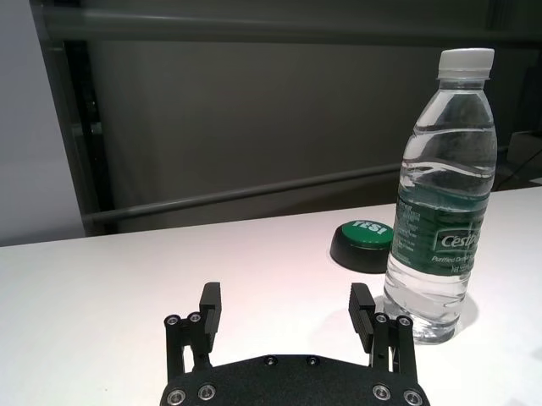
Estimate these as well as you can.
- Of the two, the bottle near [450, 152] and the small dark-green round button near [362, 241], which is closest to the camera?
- The bottle is in front.
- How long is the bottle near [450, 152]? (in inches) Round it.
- Somewhere around 9 inches.
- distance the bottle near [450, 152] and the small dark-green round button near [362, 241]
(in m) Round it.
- They're about 0.18 metres apart.
